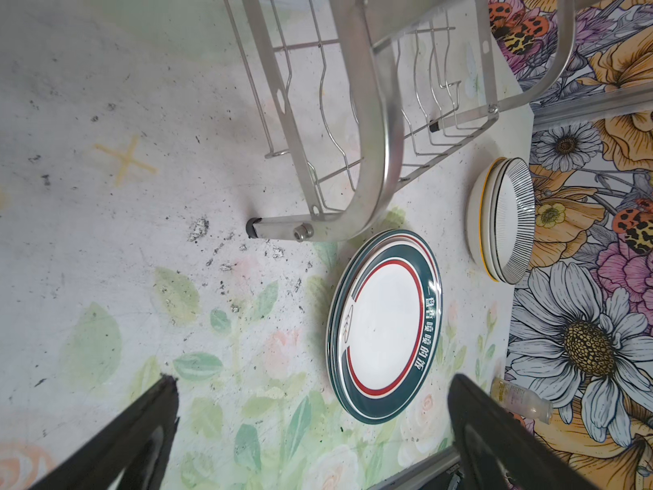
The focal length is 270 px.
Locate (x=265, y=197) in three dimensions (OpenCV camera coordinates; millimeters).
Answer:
(-53, -38, 230)

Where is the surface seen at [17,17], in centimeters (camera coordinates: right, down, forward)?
(-15.9, -10.9, 13.1)

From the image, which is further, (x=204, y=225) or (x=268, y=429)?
(x=268, y=429)

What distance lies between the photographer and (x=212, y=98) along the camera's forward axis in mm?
196

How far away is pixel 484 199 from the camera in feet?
1.425

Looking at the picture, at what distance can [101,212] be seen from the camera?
0.159 metres

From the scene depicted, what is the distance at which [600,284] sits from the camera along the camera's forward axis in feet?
2.071

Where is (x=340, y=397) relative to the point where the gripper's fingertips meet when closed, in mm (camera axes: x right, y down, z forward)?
(17, 86, 168)

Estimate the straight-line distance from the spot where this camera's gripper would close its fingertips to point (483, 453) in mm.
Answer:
53

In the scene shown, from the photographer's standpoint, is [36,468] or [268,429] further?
[268,429]

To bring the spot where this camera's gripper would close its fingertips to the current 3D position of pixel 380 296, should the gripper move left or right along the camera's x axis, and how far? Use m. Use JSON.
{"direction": "right", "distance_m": 0.065}

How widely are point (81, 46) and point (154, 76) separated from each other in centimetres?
3.7

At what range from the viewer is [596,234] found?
648 millimetres

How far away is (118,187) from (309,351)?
203 millimetres

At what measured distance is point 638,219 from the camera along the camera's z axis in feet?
1.986

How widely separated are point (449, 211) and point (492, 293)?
9.70 inches

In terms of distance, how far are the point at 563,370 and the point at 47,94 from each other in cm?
92.1

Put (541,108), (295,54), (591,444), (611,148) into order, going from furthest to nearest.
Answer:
(541,108) → (611,148) → (591,444) → (295,54)

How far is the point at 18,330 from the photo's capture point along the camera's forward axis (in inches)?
5.52

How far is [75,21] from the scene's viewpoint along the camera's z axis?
0.145 metres

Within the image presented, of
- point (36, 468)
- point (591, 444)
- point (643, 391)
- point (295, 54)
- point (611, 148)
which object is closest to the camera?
point (36, 468)

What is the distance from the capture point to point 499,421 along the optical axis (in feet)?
0.253

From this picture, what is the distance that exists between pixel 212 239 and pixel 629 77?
34.69 inches

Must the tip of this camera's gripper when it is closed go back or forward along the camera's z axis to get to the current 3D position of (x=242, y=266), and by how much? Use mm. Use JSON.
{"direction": "forward", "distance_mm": 125}

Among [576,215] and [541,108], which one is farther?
[541,108]

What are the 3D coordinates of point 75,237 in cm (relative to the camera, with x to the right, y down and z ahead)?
(-14.5, -0.4, 15.2)
